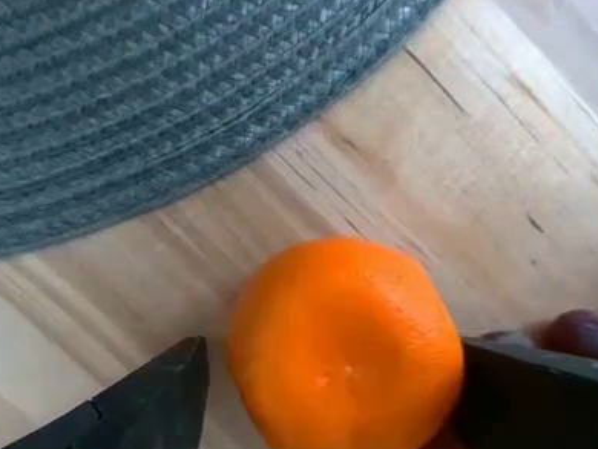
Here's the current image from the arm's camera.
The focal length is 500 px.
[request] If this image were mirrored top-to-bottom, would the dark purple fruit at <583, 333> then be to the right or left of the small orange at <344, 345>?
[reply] right
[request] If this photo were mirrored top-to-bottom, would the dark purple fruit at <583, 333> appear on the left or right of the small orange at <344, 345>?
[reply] right
